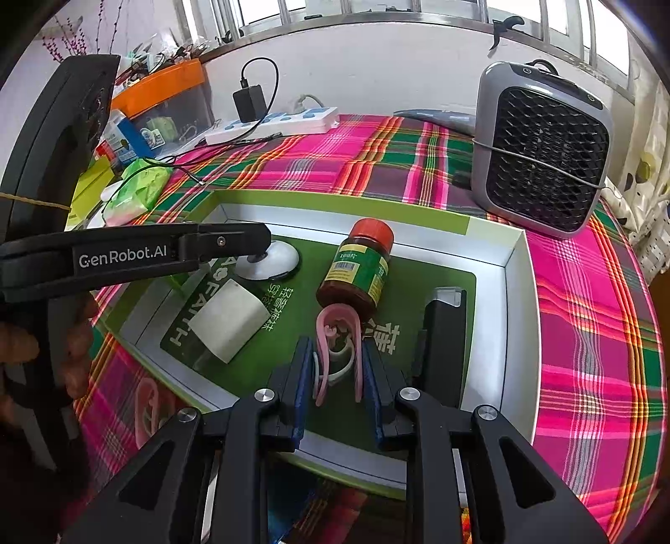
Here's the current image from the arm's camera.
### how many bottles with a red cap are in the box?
just one

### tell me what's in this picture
a black gripper reaches into a shallow green and white box holding a few small items, on a table with a bright plaid cloth, with a grey speaker-like device and a power strip behind it.

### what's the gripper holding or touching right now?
it has a pink clip between its jaws.

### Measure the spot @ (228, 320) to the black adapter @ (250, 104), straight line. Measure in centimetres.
39.7 cm

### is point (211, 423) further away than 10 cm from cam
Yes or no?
No

